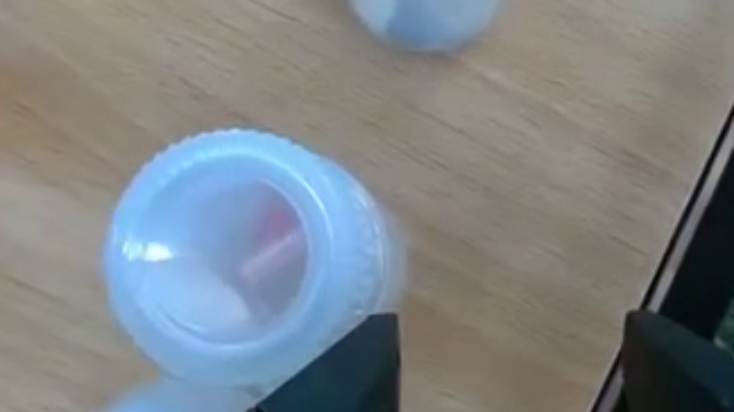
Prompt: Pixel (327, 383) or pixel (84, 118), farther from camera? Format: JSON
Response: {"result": "pixel (84, 118)"}

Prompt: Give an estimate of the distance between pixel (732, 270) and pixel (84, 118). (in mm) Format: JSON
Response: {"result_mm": 127}

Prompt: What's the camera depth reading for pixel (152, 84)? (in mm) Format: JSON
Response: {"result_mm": 155}

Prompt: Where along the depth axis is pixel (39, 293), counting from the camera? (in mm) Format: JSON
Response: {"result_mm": 155}

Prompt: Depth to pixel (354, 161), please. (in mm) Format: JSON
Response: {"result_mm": 153}

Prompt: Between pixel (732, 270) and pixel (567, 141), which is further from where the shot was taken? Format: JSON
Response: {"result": "pixel (567, 141)"}

